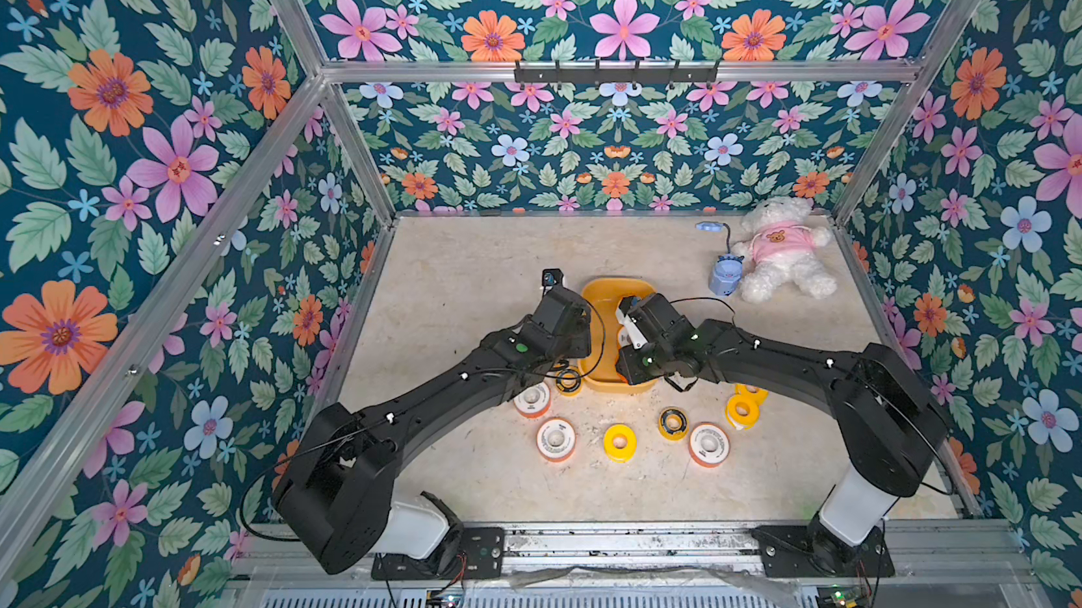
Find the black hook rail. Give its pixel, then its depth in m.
(555, 76), 0.937 m
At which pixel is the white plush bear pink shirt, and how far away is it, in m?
(780, 244), 1.051 m
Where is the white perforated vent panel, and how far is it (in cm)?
(644, 607), 71.2 cm
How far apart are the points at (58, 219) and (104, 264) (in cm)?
6.8
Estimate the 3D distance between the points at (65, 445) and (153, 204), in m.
0.298
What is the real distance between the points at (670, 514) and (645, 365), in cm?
25.3
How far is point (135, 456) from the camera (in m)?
0.597
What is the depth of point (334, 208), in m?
1.045
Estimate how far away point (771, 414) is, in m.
0.889
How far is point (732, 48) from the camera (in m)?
0.929
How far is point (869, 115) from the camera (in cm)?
104.7
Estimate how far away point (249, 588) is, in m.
0.725
